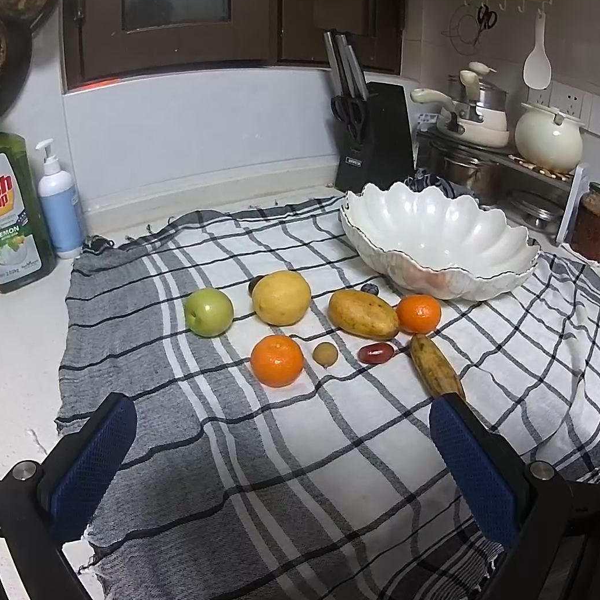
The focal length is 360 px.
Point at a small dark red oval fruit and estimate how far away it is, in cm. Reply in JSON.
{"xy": [376, 352], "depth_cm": 32.2}
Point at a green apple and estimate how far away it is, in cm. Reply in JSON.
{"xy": [209, 312], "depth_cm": 33.5}
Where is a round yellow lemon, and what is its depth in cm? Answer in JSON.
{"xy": [281, 297], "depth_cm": 34.6}
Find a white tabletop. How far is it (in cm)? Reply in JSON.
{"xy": [9, 364], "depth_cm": 30.9}
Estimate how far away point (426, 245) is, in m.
0.523
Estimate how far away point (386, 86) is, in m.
0.585
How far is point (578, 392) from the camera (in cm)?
26.6
